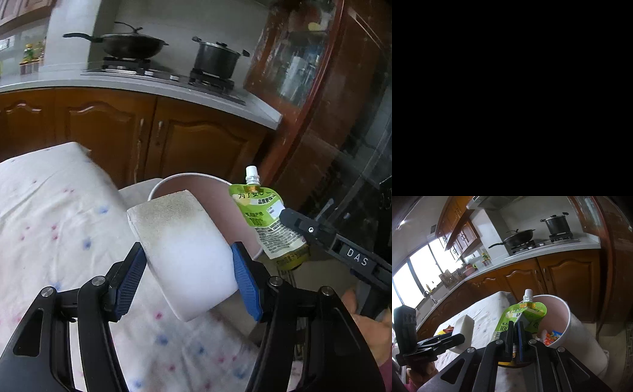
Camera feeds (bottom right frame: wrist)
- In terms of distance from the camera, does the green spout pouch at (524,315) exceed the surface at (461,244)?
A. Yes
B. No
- B. No
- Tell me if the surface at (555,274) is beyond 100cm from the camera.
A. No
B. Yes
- A. No
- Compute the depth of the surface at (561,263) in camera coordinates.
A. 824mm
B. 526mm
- B. 526mm
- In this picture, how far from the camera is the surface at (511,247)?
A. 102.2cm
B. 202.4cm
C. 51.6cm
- A. 102.2cm
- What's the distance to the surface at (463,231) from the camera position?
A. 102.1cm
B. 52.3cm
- A. 102.1cm
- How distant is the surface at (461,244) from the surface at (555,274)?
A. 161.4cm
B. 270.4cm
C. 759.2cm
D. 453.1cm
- A. 161.4cm
